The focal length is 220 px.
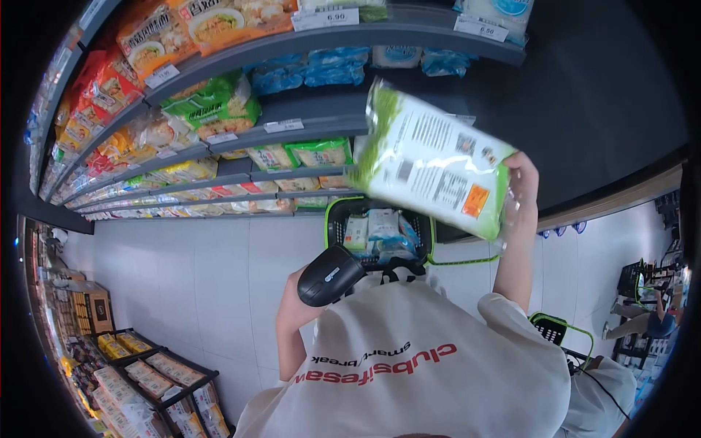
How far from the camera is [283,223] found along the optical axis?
1.564 m

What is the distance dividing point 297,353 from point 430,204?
34.8cm

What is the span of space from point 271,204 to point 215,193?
0.361 m

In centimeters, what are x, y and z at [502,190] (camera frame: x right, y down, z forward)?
(19.9, -3.2, 25.7)

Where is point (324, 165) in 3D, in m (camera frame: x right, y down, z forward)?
(-0.120, -0.179, 0.812)

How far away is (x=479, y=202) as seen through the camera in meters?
0.243

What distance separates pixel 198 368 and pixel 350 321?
7.588 ft

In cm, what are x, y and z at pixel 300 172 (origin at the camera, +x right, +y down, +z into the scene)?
(-22.9, -16.9, 87.6)

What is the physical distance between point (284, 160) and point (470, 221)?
701 mm

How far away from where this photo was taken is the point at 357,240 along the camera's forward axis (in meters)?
1.221

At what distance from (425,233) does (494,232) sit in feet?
2.860

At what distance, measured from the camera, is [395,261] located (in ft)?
3.399

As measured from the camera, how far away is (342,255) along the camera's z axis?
31.4cm

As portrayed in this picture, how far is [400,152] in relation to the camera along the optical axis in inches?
9.57

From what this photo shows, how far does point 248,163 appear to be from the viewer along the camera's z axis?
879 mm

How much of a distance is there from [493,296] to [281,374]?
16.59 inches

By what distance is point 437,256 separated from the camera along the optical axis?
4.973 feet

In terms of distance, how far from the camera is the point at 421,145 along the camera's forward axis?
0.786 ft
